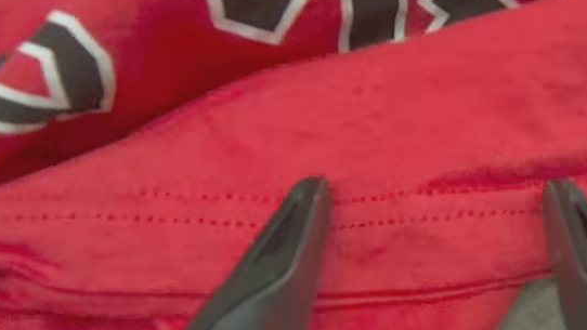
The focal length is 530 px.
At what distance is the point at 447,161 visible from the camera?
104mm

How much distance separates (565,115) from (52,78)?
0.103 metres

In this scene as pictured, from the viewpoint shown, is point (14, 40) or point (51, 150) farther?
point (14, 40)

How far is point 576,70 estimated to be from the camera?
105 millimetres

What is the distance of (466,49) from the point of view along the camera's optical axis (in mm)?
111

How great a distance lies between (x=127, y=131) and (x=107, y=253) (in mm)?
30

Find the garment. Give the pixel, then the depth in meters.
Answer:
(487, 96), 0.107 meters

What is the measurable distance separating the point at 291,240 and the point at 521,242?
1.81 inches

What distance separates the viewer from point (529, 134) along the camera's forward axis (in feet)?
0.342

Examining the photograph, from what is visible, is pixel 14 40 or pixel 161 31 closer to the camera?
pixel 161 31

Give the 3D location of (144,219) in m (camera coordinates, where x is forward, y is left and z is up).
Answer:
(0.110, 0.028, -0.010)

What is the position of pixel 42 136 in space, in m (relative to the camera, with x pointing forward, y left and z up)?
(0.119, 0.049, 0.006)

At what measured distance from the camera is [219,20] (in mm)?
113

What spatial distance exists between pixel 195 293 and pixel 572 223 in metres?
0.069

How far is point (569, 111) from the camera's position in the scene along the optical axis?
0.105 m

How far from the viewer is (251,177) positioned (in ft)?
0.367

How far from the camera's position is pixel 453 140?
4.18 inches

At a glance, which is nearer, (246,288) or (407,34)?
(246,288)
